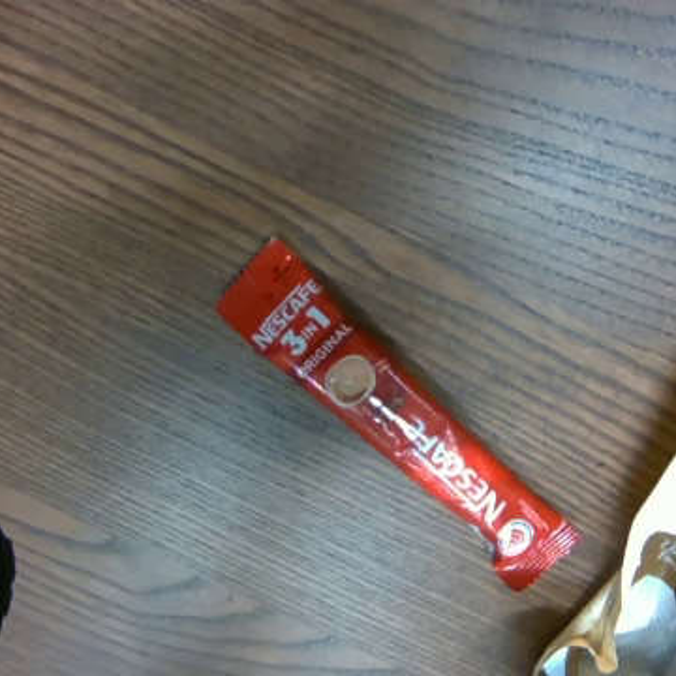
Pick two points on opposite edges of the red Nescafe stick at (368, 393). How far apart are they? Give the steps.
Physical size: about 15.5 cm
Edge pixels: (242, 270), (546, 567)
Size in the image = sqrt((546 - 242)^2 + (567 - 270)^2) = 425 px
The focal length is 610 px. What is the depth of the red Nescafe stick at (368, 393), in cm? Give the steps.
Distance from the camera = focal length * physical size / size in the image = 610 * 15.5 / 425 = 22.2 cm
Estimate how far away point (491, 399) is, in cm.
21.9
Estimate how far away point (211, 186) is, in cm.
20.7
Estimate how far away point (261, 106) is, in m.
0.199
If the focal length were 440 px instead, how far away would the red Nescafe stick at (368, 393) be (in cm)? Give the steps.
Distance from the camera = focal length * physical size / size in the image = 440 * 15.5 / 425 = 16.0 cm
